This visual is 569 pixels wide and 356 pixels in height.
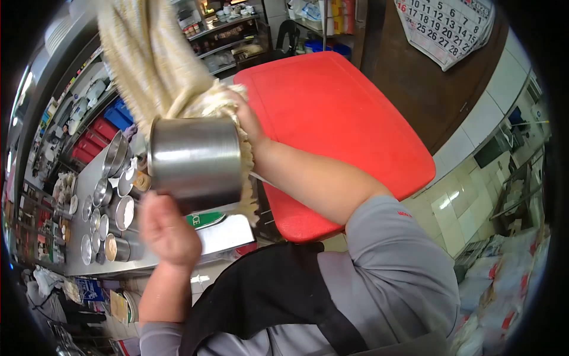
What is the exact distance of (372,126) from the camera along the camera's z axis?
16.81 inches

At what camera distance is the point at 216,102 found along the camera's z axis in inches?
7.90

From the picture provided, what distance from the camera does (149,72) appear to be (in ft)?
0.660

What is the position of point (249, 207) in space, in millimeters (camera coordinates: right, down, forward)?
(-48, 43, 306)

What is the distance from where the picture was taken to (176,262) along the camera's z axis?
0.586ft

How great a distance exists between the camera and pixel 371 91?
491mm

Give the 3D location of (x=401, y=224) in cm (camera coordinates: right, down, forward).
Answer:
(16.4, 5.6, 19.7)

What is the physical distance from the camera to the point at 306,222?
1.201ft

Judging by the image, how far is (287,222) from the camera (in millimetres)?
373

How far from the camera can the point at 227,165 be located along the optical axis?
7.23 inches

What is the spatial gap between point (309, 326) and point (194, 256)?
0.505 feet

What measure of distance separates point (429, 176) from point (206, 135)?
507 millimetres

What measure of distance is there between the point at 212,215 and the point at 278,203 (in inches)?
11.34

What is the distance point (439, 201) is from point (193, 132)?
1970 mm

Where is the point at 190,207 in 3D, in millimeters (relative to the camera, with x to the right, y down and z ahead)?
(-96, 27, 182)

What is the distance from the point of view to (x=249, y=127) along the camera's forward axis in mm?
223
